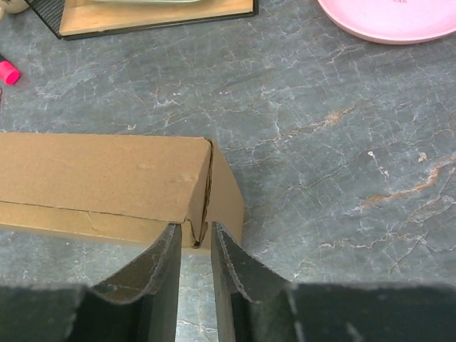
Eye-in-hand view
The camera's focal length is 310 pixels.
[request] From the tips of the fingers, how far forward along the approach axis is the pink plate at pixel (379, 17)?
[reply] 29.8 cm along the approach axis.
[request] depth from camera for the box at pixel (99, 188)
[reply] Estimated at 17.4 cm.
[request] How far should you strafe to line up with the pink plate?
[reply] It comes to 21.2 cm to the right.
[request] Should you shift left or right to be lined up with the box at pixel (99, 188)?
[reply] Left!
